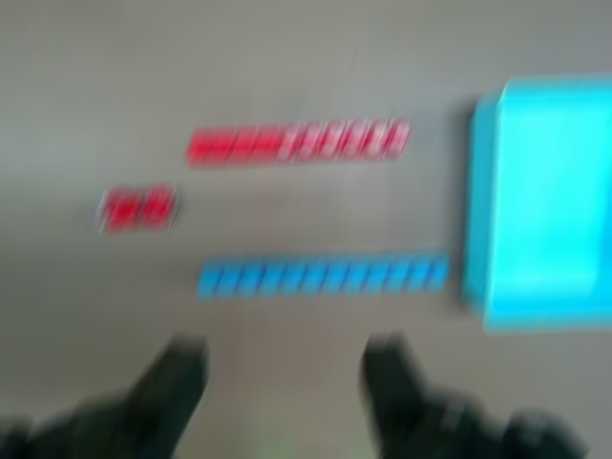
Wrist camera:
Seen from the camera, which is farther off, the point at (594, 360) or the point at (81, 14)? point at (594, 360)
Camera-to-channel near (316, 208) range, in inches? 23.0
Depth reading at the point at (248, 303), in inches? 24.2
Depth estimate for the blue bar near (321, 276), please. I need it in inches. 22.3
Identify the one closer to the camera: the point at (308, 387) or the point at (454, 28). point at (454, 28)
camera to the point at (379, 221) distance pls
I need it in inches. 23.2
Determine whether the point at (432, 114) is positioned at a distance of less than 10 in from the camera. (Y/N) N
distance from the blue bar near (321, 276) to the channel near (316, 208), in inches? 4.2
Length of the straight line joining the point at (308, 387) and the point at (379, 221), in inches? 12.5
